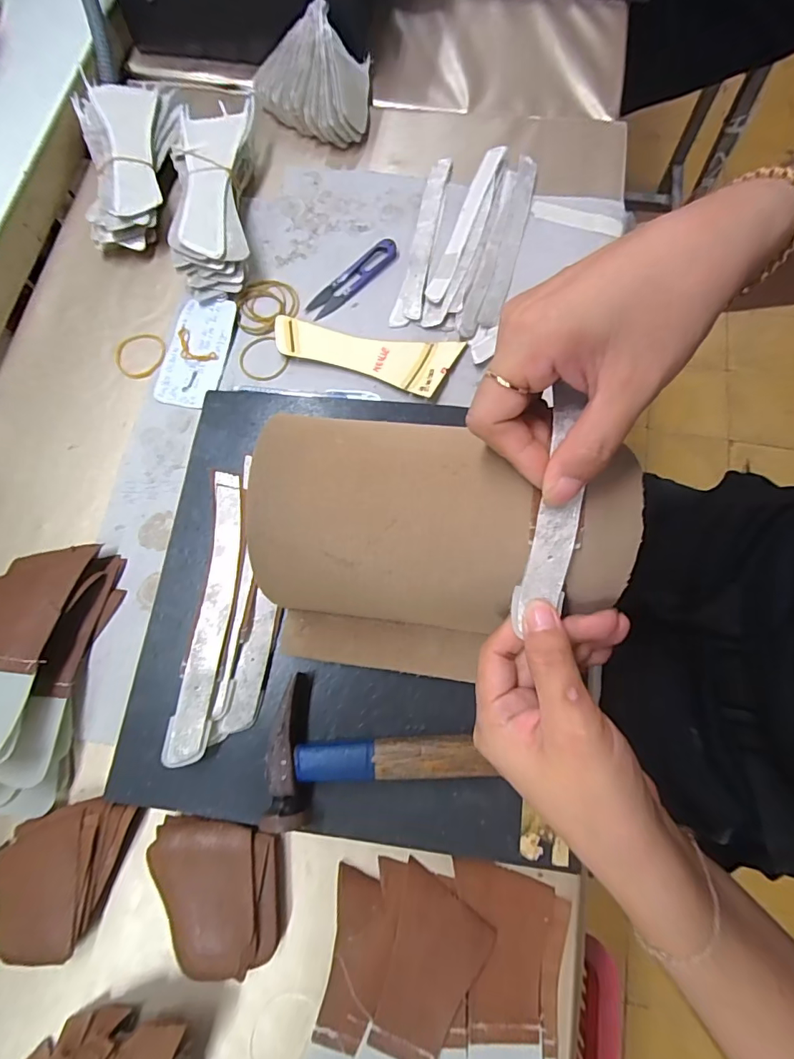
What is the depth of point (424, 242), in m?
0.430
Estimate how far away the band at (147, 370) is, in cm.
41.3
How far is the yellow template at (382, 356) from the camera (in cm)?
40.2
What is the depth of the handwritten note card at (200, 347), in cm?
41.0
